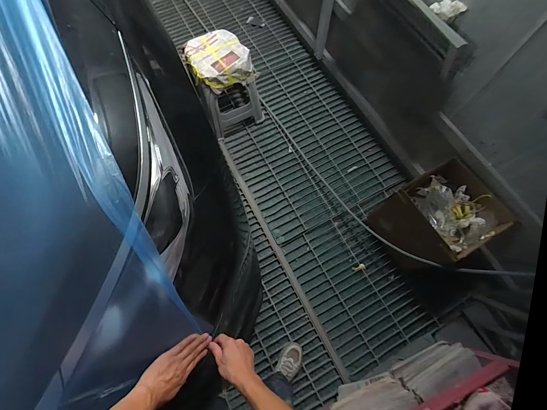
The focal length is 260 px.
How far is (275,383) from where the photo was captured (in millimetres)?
1093

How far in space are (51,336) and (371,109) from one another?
5.887ft

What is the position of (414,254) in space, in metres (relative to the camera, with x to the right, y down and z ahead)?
(0.694, 0.241, 1.280)

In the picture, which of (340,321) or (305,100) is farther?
(305,100)

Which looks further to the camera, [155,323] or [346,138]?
[346,138]

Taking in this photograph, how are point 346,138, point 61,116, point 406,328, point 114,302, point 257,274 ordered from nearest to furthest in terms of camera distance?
point 61,116 → point 114,302 → point 257,274 → point 406,328 → point 346,138

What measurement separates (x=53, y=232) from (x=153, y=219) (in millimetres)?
158

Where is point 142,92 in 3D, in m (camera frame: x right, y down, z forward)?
(-0.275, -0.236, 0.549)

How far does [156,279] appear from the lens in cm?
52.3

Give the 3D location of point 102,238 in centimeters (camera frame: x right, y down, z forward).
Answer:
(-29.0, 5.7, 44.1)

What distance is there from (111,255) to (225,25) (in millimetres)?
2193

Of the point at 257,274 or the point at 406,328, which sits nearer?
the point at 257,274

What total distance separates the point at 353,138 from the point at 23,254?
1.649 m

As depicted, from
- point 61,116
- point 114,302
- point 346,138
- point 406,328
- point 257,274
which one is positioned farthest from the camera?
point 346,138

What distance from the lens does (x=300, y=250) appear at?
1.462 metres

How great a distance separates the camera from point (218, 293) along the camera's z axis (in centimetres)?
71.8

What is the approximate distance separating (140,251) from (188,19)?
7.462 ft

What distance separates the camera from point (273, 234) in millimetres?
1488

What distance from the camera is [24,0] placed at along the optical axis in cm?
44.7

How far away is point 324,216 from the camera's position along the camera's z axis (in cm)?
155.6

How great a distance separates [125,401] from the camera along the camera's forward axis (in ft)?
1.418

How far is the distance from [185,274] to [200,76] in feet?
3.192

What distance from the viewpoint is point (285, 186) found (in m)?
1.582
